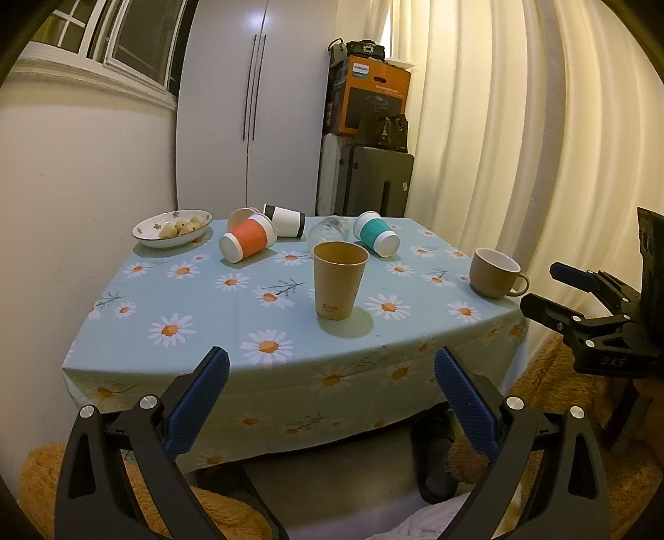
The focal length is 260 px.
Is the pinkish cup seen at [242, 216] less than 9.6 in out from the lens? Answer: no
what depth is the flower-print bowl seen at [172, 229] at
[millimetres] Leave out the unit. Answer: 474
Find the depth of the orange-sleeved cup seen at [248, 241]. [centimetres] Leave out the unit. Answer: 42.7
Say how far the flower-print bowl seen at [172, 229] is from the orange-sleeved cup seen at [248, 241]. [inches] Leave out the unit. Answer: 8.4
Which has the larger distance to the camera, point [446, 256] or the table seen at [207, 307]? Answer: point [446, 256]
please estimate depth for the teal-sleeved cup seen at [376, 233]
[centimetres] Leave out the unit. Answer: 50.6
